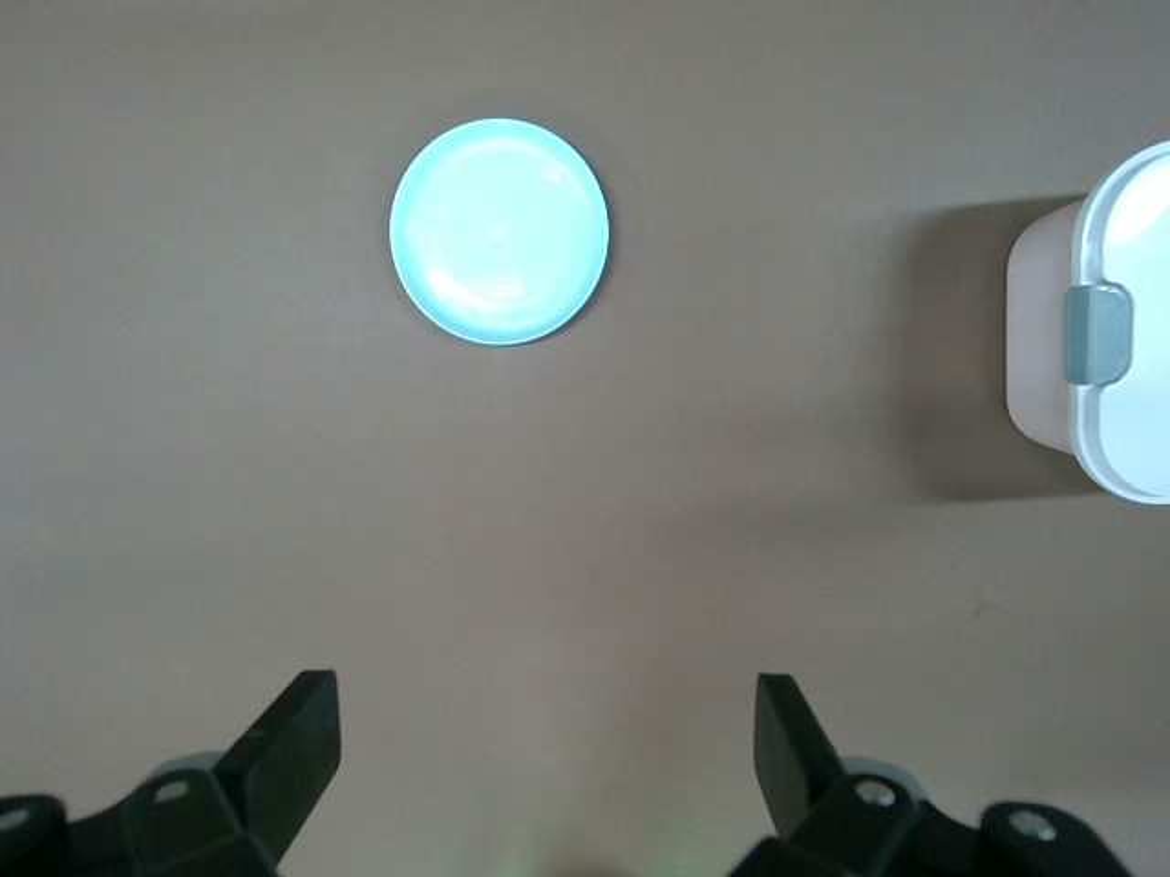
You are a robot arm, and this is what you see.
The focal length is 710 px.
the blue plate depth value ... 23.9 inches
the blue plate width ... 7.3 inches
straight-line distance the blue plate @ (498, 232) to the white lidded box @ (1119, 329) ... 18.2 inches
